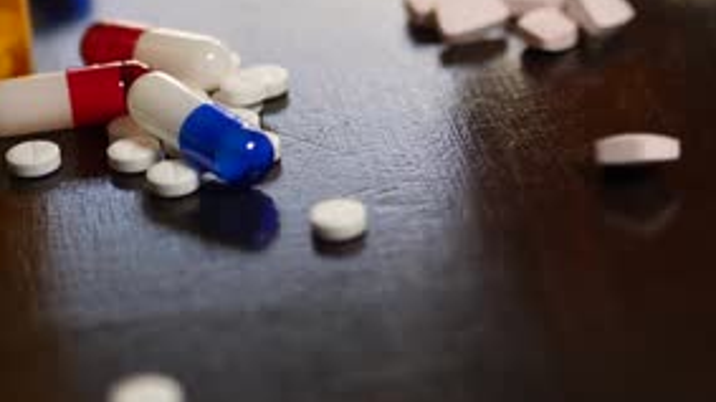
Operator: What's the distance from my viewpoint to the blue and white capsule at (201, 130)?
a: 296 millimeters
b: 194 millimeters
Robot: a
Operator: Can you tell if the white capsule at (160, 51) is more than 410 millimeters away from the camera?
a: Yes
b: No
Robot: b
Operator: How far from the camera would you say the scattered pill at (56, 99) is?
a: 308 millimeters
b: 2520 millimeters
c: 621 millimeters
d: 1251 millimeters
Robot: a
